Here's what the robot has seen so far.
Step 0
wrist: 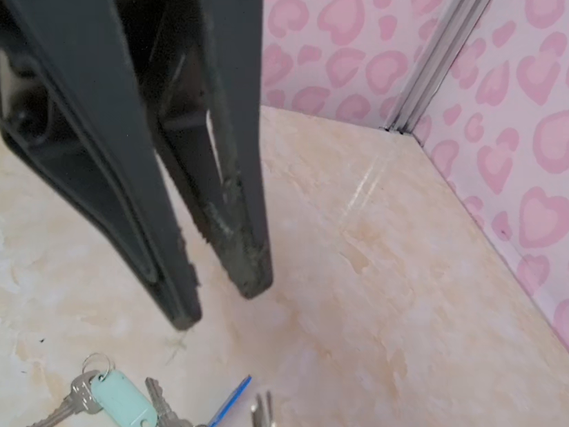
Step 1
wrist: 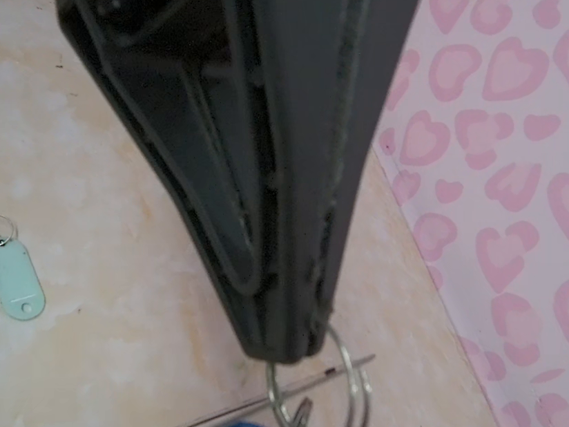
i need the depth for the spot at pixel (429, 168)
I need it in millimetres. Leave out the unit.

632

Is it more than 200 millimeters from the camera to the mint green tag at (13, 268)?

yep

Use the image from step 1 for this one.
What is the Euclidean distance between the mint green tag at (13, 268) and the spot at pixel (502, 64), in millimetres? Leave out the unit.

561

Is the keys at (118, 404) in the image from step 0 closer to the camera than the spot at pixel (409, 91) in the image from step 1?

yep

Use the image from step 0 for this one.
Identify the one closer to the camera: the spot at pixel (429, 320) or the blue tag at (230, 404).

blue tag at (230, 404)

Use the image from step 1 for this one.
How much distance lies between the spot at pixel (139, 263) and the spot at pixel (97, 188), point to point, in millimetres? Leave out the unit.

60

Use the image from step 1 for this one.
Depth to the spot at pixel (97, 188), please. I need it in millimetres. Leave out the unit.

330

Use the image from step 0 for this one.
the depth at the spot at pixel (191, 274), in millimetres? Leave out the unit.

103

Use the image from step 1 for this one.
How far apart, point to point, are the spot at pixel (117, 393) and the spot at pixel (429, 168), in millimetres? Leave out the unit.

492

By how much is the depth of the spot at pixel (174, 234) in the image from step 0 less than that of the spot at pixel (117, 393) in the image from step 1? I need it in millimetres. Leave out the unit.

165

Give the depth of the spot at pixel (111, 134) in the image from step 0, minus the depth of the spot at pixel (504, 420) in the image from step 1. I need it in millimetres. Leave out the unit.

-437

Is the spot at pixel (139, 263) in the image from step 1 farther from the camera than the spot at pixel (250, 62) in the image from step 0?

yep

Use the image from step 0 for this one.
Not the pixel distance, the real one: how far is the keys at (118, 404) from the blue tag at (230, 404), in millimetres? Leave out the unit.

72

